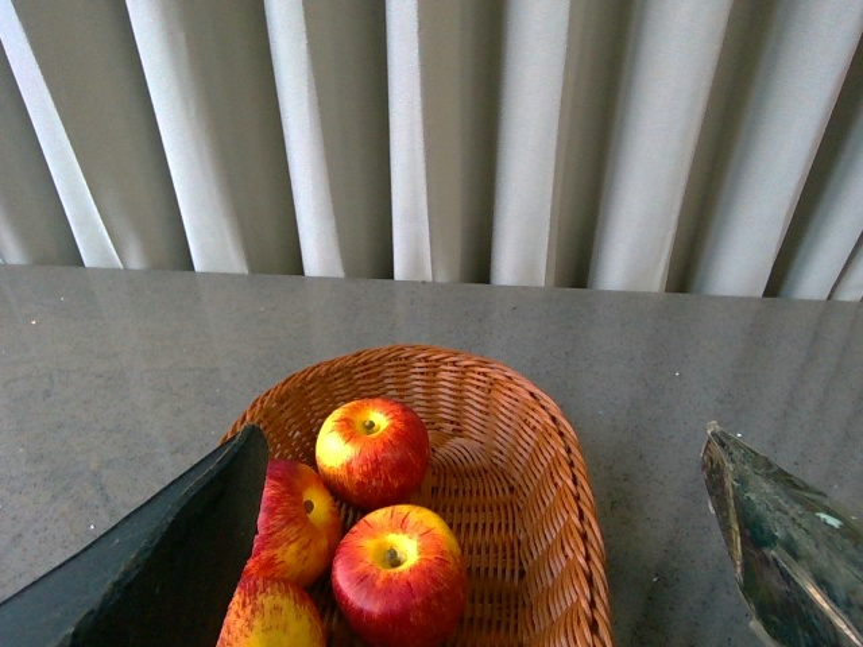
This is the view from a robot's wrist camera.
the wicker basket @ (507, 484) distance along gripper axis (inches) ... 7.9
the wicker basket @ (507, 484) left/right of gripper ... right
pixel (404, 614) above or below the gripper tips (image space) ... below
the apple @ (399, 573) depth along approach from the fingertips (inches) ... 3.5
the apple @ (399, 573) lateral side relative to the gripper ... left
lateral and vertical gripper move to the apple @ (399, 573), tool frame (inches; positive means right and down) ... -0.9, 6.3
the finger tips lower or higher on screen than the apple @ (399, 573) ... higher
